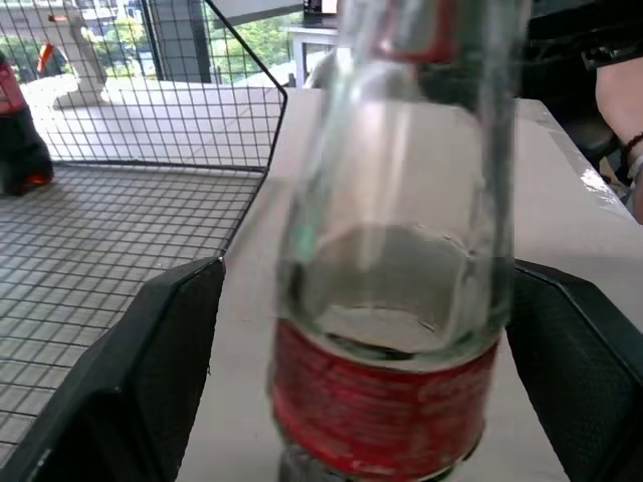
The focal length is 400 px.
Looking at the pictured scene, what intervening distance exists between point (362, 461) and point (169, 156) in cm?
36.8

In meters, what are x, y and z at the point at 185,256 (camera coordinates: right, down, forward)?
(-0.090, 0.010, 0.260)

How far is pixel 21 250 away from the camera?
267mm

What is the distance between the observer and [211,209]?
30.7cm

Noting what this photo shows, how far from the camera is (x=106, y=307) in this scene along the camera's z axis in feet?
0.733

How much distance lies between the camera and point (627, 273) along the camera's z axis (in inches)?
9.19

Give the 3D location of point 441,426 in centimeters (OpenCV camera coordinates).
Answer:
(2.1, 3.3, 7.0)

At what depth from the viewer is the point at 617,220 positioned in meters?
0.287

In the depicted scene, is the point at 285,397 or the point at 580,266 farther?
the point at 580,266

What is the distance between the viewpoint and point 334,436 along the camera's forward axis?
0.070 meters

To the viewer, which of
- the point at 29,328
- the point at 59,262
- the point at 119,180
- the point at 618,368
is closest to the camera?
the point at 618,368

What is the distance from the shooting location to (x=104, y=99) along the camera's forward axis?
0.539 metres

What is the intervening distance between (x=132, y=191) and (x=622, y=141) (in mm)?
722

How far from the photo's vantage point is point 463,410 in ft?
0.235

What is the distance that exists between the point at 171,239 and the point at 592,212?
309 millimetres

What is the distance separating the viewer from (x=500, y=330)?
2.84 inches

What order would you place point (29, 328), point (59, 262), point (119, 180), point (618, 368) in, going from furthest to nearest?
point (119, 180) → point (59, 262) → point (29, 328) → point (618, 368)

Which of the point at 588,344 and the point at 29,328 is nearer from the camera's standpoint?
the point at 588,344

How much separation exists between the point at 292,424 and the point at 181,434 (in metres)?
0.020

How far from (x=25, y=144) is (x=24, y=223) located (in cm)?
6.9

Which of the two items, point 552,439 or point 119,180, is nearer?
point 552,439

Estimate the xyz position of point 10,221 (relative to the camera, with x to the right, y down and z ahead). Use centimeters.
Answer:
(-23.7, -1.5, 29.8)

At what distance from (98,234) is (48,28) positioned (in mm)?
342
